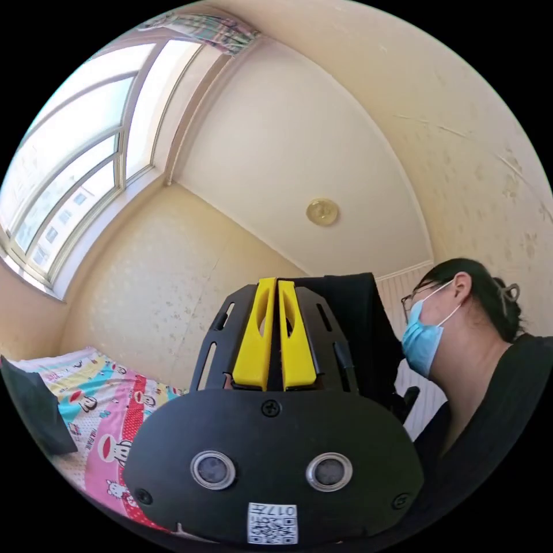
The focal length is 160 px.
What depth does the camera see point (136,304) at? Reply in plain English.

The z-distance from the camera to point (136,304) is 1.5 m.

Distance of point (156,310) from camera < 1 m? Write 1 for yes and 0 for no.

0

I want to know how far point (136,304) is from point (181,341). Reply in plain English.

The real-world distance between point (136,304) and point (181,341) is approximately 0.7 m.

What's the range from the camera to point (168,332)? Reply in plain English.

From where the picture was taken, point (168,332) is about 1.7 m away.

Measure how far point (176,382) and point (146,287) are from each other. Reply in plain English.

Point (176,382) and point (146,287) are 1.2 m apart.

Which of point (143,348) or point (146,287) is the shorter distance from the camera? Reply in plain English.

Between point (143,348) and point (146,287), the lens is nearest to point (143,348).

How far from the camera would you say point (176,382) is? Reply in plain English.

Point (176,382) has a depth from the camera of 1.5 m.

